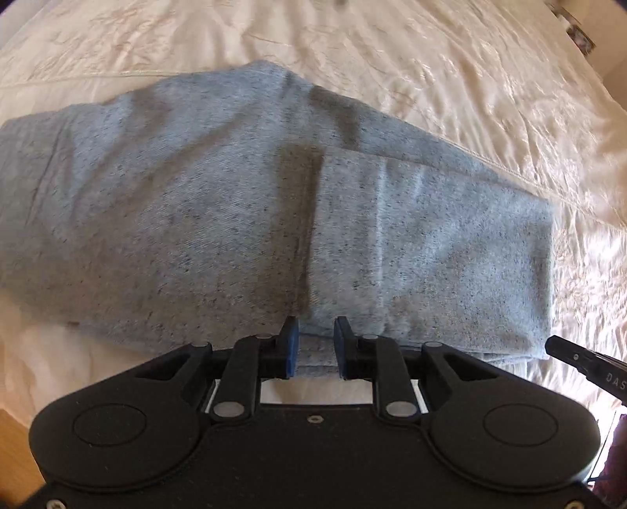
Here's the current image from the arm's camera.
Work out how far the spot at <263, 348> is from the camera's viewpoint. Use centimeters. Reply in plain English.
Somewhere near 9.8 centimetres.
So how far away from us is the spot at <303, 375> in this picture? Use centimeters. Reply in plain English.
I'd estimate 19.8 centimetres.
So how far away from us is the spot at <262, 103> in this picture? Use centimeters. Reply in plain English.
22.9 centimetres.
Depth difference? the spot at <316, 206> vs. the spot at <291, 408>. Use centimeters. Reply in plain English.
16.0 centimetres.
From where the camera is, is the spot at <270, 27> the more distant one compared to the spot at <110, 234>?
yep
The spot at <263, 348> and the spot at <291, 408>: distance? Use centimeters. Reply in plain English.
Close to 4.0 centimetres.
